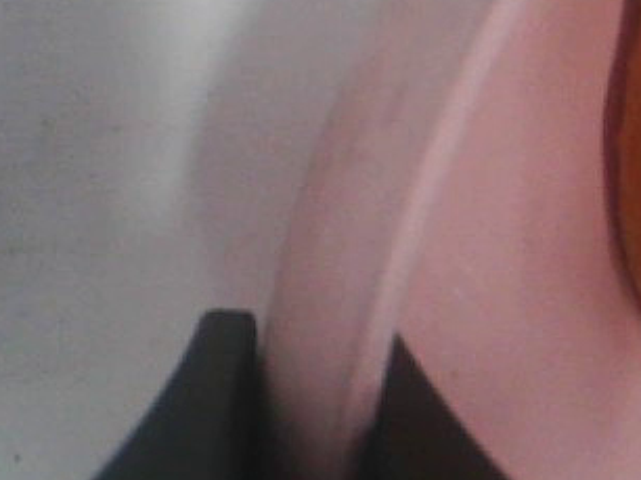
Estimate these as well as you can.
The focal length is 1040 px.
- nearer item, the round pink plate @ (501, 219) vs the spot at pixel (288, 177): the round pink plate @ (501, 219)
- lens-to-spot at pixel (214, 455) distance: 0.09 meters
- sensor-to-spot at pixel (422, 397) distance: 0.10 meters
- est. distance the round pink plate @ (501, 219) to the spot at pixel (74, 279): 0.06 meters
